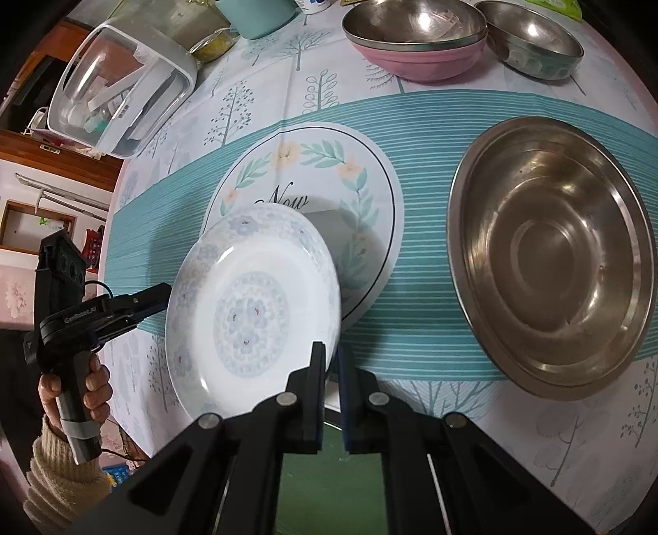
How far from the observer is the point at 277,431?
0.214 ft

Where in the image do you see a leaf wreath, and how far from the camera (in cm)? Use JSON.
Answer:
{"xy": [329, 173], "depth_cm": 18.5}

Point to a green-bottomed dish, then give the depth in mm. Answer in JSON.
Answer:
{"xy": [329, 485], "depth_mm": 160}

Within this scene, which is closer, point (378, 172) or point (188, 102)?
point (378, 172)

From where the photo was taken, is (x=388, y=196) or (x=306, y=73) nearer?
(x=388, y=196)

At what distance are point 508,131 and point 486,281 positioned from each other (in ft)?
0.281

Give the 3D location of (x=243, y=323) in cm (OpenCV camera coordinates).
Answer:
(-6.7, 3.1, 18.5)

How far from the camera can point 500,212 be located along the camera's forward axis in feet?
0.397

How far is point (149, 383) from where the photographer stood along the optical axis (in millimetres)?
271

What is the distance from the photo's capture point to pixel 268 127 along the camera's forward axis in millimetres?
219

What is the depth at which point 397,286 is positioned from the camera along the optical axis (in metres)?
0.158

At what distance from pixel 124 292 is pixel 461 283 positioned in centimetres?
46.4

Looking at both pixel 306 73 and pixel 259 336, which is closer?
pixel 259 336

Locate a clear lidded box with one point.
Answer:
[119, 86]

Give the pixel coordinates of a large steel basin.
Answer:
(551, 255)

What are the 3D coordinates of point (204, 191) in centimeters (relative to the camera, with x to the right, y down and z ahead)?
(-14.2, -10.4, 24.7)

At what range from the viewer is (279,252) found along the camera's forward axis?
0.581 ft

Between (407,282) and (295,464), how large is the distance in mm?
175

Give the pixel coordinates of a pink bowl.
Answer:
(415,37)

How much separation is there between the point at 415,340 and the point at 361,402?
0.083 meters

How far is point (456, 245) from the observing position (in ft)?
0.330

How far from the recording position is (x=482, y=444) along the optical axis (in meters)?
0.054
